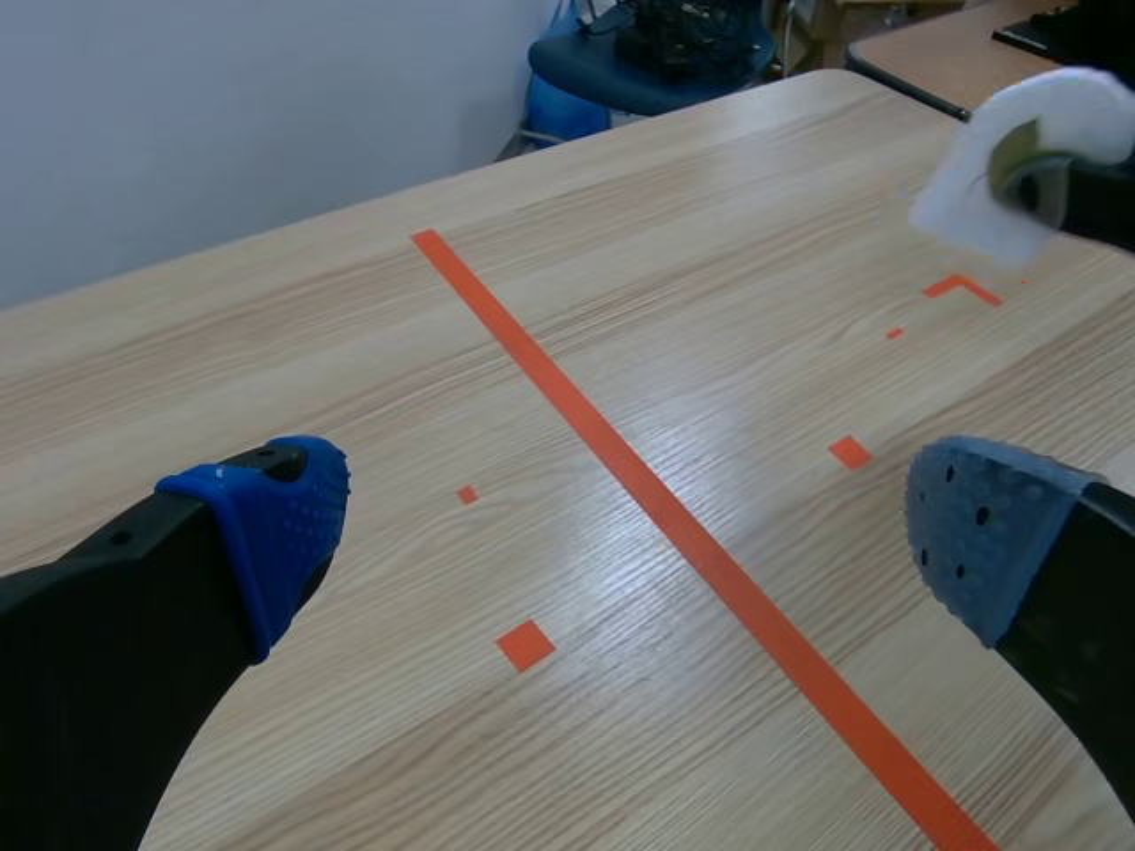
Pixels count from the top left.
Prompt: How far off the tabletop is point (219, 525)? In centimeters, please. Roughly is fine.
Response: 23 centimeters

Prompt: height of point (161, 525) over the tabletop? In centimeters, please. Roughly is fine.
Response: 24 centimeters

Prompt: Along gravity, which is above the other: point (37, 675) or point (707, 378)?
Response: Point (37, 675)

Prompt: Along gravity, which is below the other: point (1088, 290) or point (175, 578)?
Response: Point (1088, 290)

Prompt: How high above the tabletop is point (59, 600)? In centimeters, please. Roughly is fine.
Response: 24 centimeters

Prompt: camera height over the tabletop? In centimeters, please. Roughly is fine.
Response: 30 centimeters

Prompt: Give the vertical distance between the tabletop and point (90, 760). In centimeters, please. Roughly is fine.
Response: 23 centimeters

